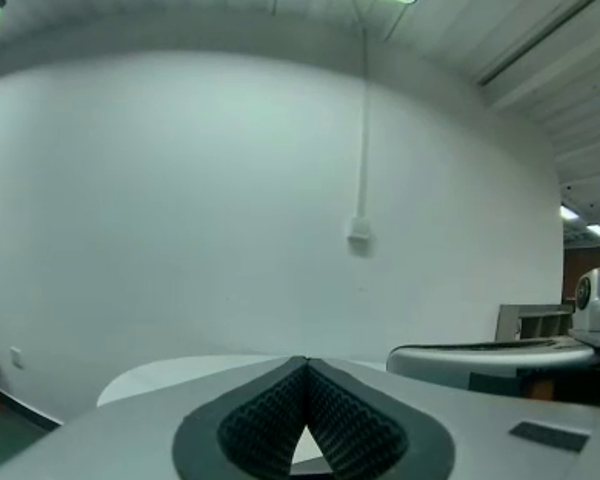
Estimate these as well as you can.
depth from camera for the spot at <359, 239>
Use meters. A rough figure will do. 1.03 meters or so.
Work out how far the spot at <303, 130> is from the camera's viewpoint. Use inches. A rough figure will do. About 41 inches.
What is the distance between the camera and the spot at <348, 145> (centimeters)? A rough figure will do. The spot at <348, 145> sits about 107 centimeters away.
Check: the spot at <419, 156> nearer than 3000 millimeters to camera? yes
